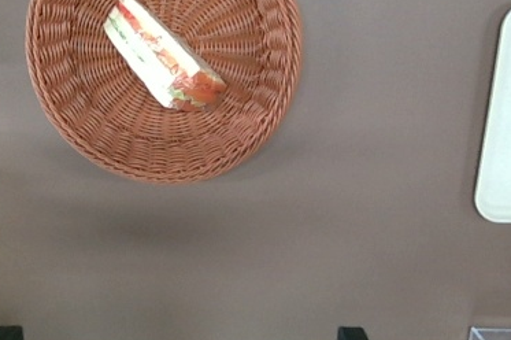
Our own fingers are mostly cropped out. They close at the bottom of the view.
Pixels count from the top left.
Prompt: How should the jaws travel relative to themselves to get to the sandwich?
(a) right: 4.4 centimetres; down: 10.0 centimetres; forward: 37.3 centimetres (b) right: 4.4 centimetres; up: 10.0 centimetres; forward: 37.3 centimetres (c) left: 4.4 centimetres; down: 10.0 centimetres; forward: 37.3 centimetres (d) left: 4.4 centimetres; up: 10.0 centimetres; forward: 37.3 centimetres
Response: (d)

